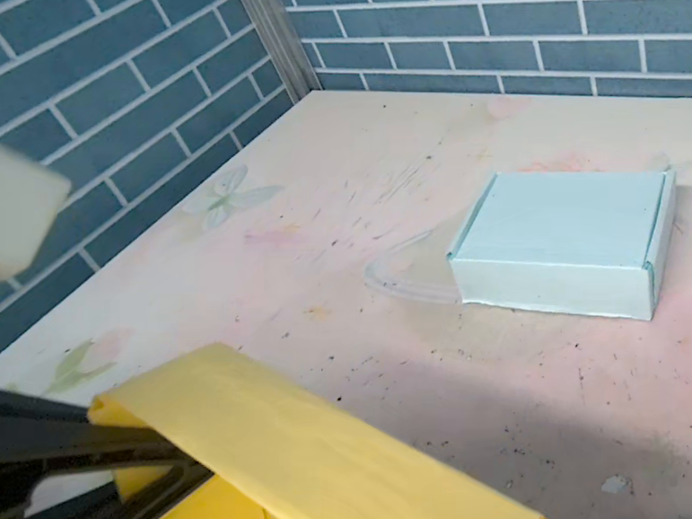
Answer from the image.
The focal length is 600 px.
Does the point at (554, 57) lie farther from the camera than the point at (367, 93)?
Answer:
Nope.
What's the camera depth reading for the point at (52, 412)? Roughly is fine.
Answer:
231 mm.
depth of the point at (415, 58)
Roughly is fine.
Answer:
798 mm.
Next, the distance between the point at (303, 186) and the point at (415, 58). Roughly is fine.
Answer:
228 mm.
Tell me the distance from the viewpoint to the point at (433, 137). Roughly is fine.
Answer:
680 mm.
